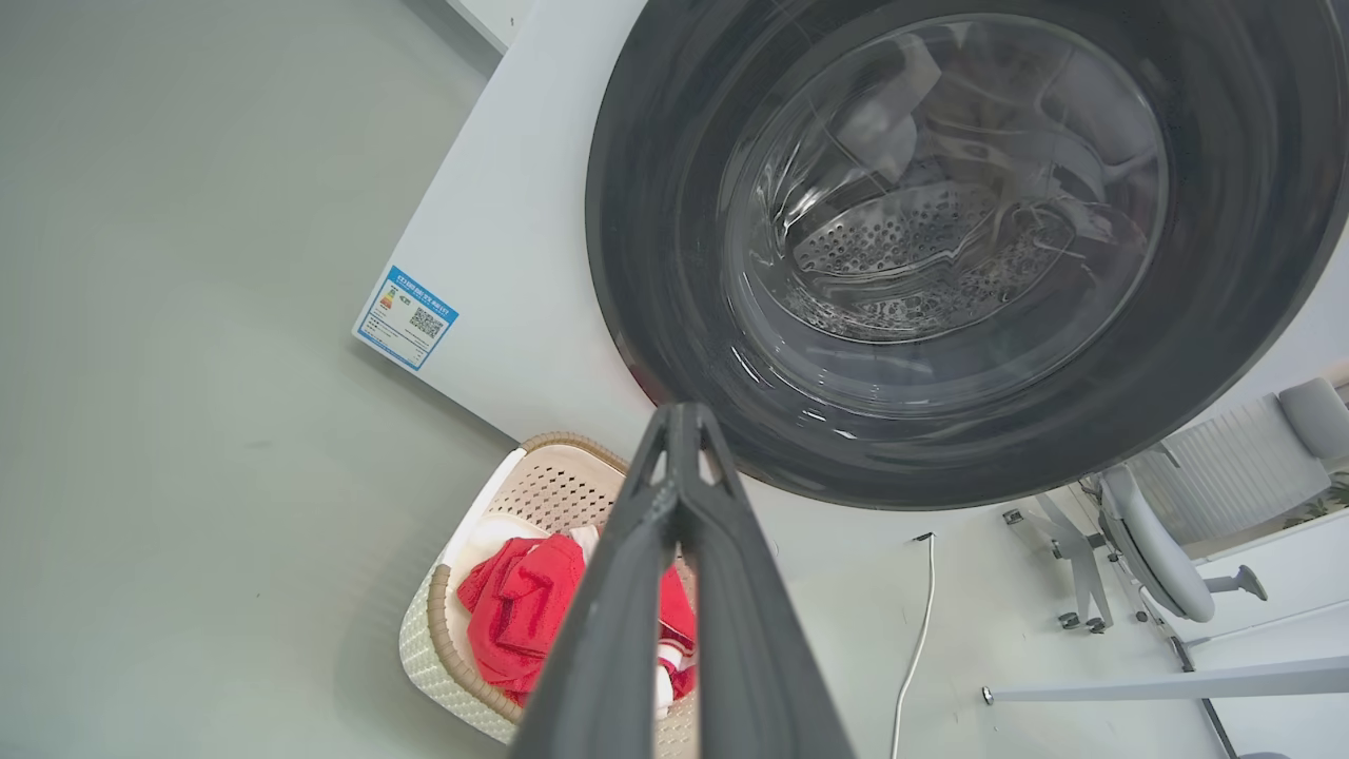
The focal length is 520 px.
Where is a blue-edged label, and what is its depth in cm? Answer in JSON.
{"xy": [409, 317], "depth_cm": 49.1}
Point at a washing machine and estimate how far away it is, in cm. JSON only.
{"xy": [934, 228], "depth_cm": 39.6}
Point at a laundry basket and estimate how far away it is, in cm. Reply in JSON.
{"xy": [554, 483], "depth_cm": 51.4}
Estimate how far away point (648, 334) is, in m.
0.411
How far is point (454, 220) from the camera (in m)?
0.412
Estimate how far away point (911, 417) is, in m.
0.458
